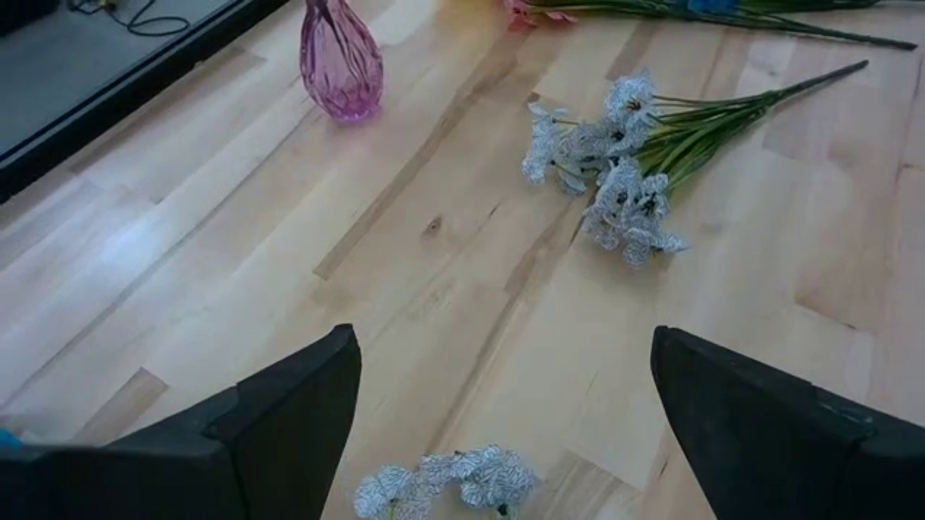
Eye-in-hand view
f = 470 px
[request] Starting from the current fingertip position, how should the arm move in the gripper frame to reach the pink vase, in meters?
[reply] left by 0.097 m, up by 0.079 m, forward by 0.253 m
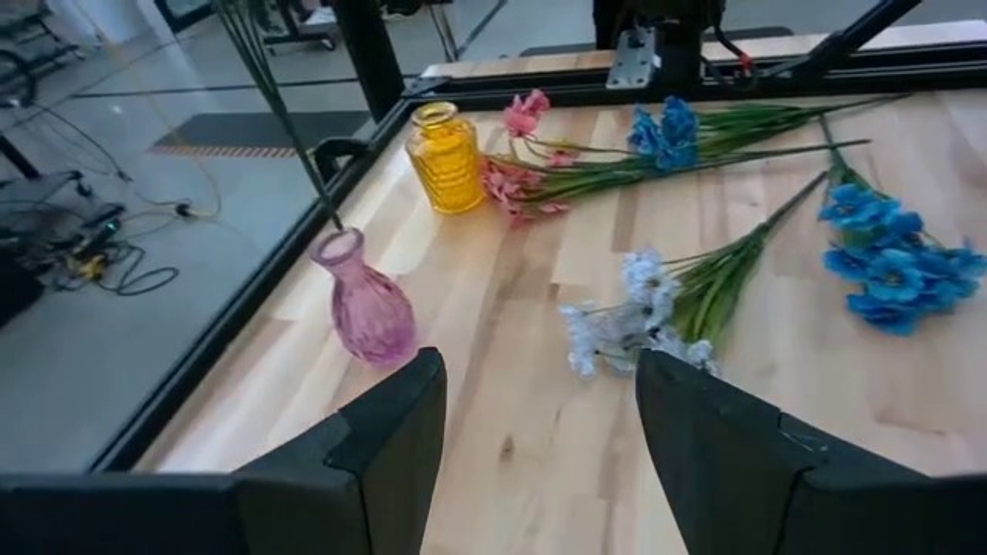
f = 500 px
[request] Starting from the current fingertip position, how should the arm move in the gripper frame to reach the yellow vase located at (x=443, y=151), in meters?
[reply] left by 0.065 m, up by 0.009 m, forward by 0.403 m
